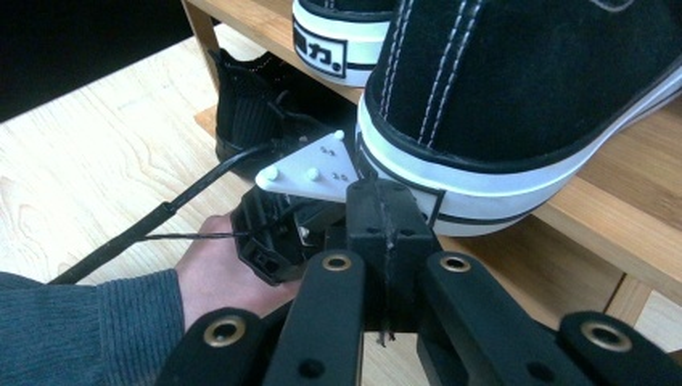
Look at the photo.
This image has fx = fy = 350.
[INFO] measured depth of pixel (201,275): 23.9 centimetres
[INFO] pixel (642,290) depth beyond pixel (544,135): 18.6 centimetres
[INFO] viewer distance to pixel (282,272): 22.0 centimetres
[INFO] 3D dist pixel (126,328) to pixel (201,275): 5.2 centimetres
[INFO] pixel (169,320) z-depth: 22.3 centimetres
[INFO] depth reading for pixel (266,24): 19.8 centimetres
